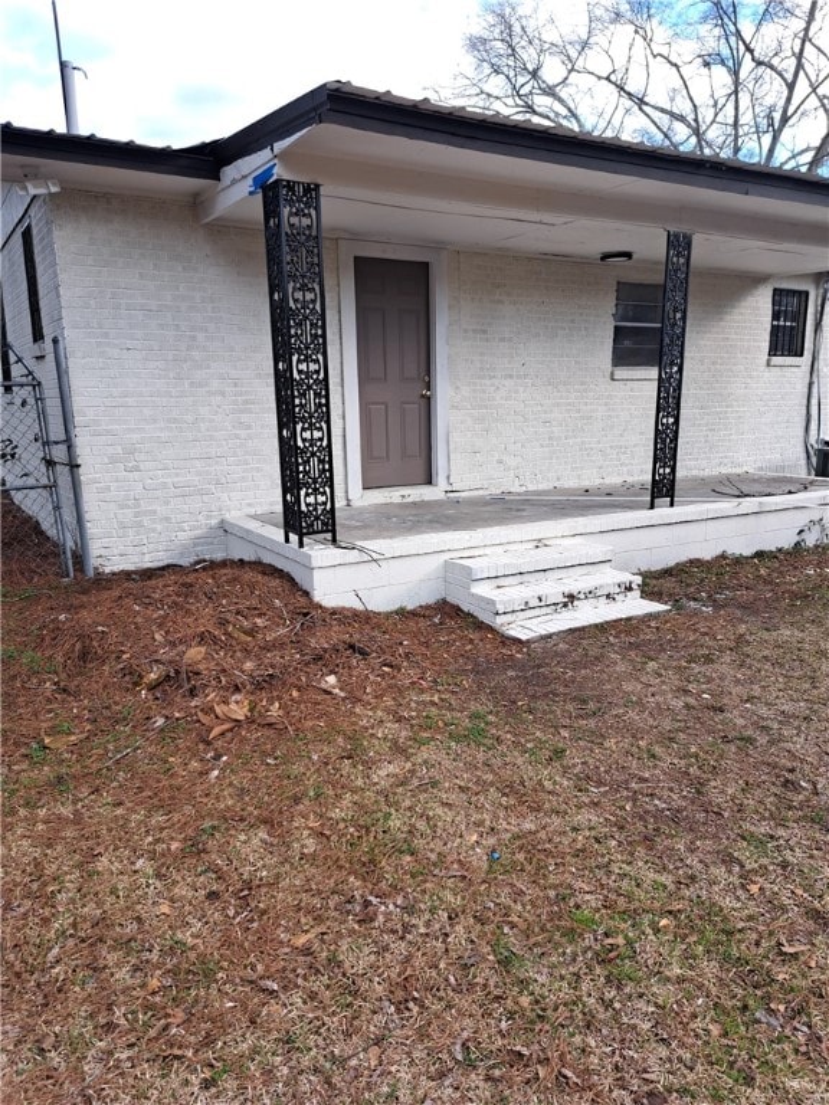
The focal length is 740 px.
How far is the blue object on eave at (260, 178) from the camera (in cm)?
468.6
